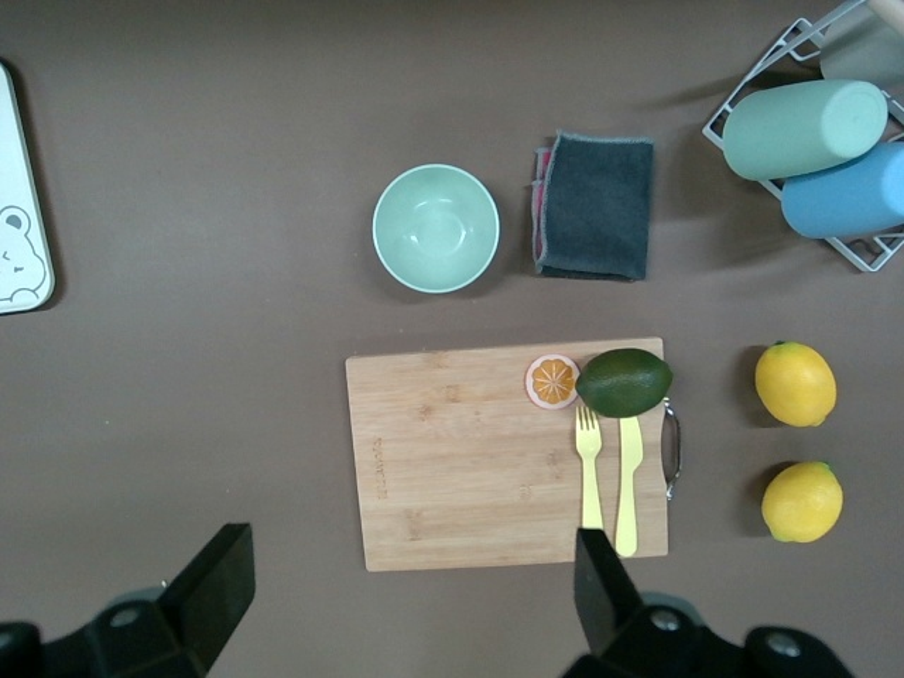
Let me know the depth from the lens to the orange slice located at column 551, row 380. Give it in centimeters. 56.3
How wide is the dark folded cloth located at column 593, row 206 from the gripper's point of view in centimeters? 11.9
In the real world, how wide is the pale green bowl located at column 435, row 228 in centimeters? 12.3
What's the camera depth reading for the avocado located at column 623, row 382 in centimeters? 50.6
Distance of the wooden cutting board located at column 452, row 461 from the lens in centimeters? 58.1
